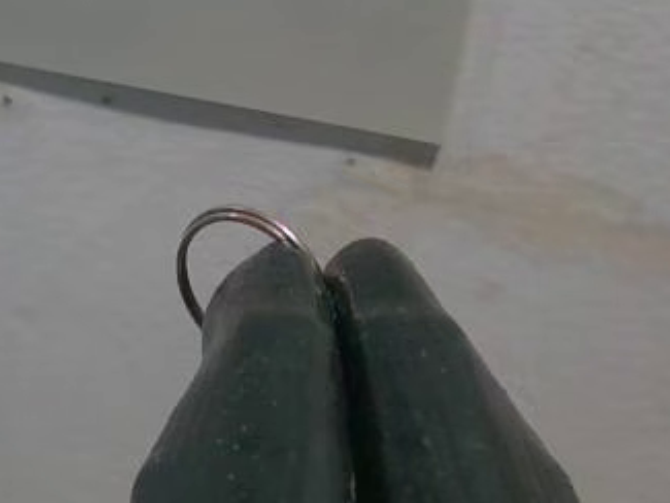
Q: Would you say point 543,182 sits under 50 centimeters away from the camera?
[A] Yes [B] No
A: A
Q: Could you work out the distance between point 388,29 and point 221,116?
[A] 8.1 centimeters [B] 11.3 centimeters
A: A
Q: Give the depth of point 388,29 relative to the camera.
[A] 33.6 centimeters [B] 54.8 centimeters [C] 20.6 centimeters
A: A
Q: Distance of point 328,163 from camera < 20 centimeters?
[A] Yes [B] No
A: B
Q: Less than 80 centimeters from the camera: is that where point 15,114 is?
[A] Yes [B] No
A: A
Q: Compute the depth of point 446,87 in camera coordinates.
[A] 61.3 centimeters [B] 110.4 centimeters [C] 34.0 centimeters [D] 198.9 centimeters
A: C
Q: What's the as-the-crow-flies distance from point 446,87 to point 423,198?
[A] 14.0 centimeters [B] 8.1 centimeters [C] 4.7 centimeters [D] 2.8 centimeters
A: C
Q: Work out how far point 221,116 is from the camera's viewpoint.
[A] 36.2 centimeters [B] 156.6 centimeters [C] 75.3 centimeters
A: A
